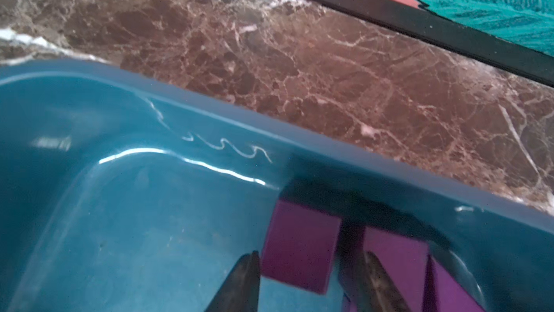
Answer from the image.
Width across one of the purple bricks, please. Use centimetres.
Close to 3 cm.

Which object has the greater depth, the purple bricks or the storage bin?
The storage bin is the more distant one.

